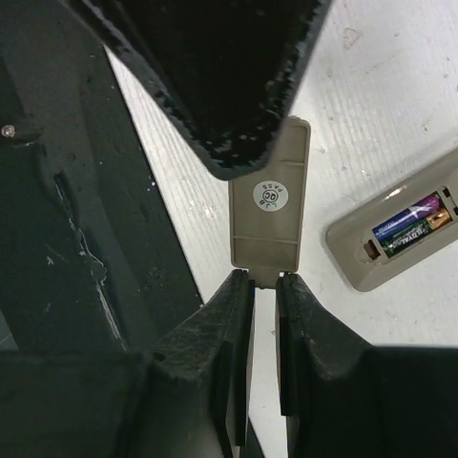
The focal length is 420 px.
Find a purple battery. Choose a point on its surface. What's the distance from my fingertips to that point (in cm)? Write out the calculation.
Where the fingertips would meet: at (264, 279), depth: about 14.9 cm
Purple battery: at (423, 209), depth: about 24.8 cm
Ahead = object depth - fingertip depth = 24.8 - 14.9 = 9.9 cm
Right of the fingertips: about 9.3 cm
Down from the fingertips: about -3.0 cm
Total distance = sqrt(ahead^2 + right^2 + down^2) = sqrt(9.9^2 + 9.3^2 + (-3.0)^2) = 13.9 cm
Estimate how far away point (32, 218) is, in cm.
27.1
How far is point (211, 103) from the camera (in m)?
0.072
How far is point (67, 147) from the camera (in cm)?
26.6
